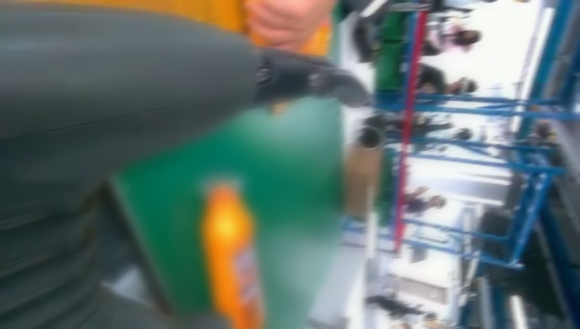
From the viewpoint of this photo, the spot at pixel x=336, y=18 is 33.4 in away.
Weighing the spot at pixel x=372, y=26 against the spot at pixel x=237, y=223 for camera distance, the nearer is the spot at pixel x=237, y=223.
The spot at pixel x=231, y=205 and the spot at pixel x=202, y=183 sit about 2.2 in from each other.
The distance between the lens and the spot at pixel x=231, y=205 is 17.1 in.
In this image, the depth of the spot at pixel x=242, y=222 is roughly 17.4 in.
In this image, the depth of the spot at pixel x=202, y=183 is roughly 17.1 in.
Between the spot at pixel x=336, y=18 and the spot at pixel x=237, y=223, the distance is 27.2 in.
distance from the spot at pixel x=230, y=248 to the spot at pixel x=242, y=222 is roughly 1.6 in
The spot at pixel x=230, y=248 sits 17.1 in from the camera.
